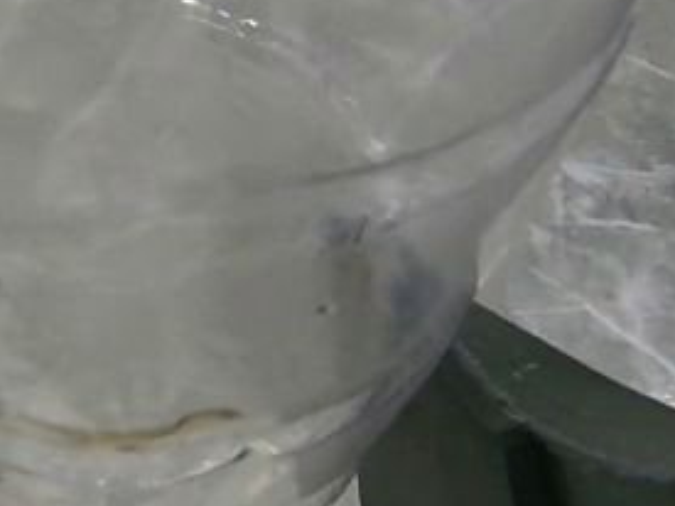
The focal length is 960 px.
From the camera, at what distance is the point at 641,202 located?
0.268 m

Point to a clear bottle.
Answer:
(195, 94)

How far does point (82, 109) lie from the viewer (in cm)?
28.9

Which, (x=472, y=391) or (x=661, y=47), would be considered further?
(x=661, y=47)

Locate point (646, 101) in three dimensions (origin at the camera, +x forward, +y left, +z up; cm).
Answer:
(27.0, -8.2, 4.1)

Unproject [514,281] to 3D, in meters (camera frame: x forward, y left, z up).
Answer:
(0.270, -0.046, -0.007)

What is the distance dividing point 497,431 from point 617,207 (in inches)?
7.90

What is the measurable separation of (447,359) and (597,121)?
188mm

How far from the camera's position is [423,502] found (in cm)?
10.4

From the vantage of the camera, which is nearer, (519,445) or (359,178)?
(519,445)

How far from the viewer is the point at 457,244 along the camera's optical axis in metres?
0.280

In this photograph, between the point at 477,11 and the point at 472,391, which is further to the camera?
the point at 477,11

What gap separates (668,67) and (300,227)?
109 mm

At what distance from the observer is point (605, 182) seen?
0.269m

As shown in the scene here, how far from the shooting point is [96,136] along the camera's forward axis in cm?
28.8

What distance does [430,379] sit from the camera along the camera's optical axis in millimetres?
102

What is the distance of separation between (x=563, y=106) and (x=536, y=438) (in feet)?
0.725

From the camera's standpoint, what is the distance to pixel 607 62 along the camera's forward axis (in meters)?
0.282
